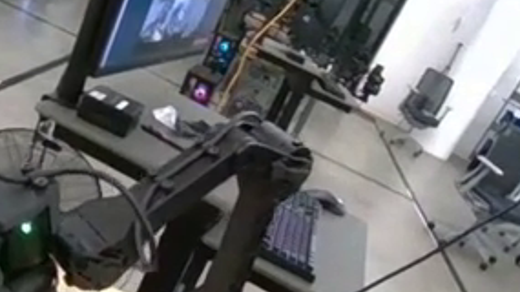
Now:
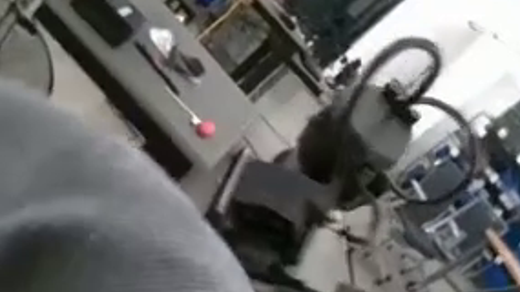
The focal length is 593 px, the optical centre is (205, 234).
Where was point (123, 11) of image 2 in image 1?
[120, 106]
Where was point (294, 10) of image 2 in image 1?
[301, 44]
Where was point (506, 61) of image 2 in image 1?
out of view
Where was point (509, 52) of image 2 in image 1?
out of view
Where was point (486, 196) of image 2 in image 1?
out of view
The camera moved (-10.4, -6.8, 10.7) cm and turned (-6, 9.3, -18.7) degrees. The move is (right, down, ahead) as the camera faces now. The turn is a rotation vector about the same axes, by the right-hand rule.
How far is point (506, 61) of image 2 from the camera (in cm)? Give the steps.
Same point in image 1: out of view, so can't triangulate
Estimated depth ≈ 516.6 cm
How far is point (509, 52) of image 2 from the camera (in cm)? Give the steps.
Same point in image 1: out of view, so can't triangulate
Estimated depth ≈ 512.9 cm
